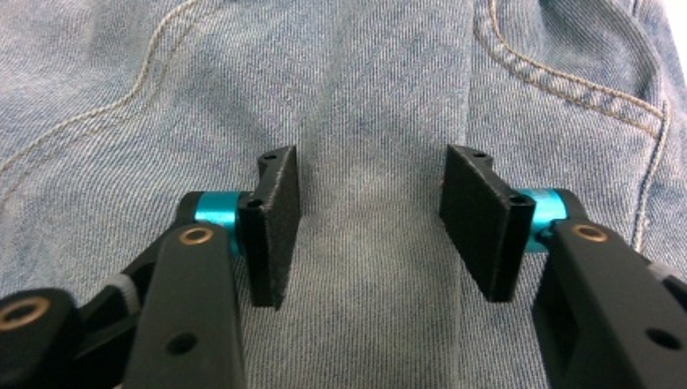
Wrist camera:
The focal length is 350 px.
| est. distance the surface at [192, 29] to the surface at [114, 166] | 2 inches. |
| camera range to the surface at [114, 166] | 4 inches. |
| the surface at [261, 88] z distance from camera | 4 inches. |
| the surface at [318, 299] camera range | 4 inches. |
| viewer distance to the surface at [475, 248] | 3 inches. |
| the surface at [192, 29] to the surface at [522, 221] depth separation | 2 inches. |
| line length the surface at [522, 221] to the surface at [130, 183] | 4 inches. |
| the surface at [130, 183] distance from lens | 4 inches. |
